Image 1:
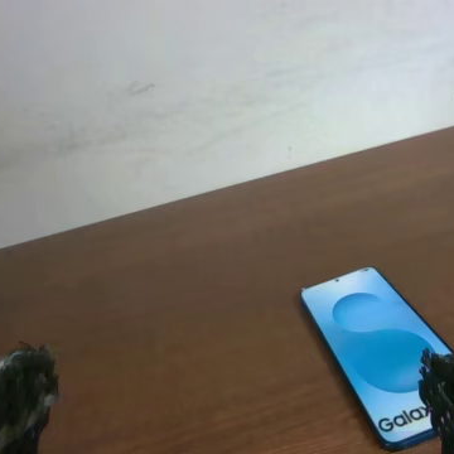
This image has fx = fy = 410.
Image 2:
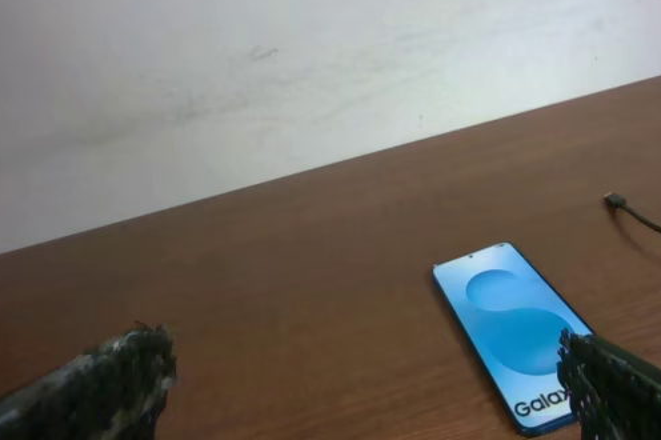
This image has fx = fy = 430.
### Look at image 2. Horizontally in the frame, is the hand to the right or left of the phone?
left

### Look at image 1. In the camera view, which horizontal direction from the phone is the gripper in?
left

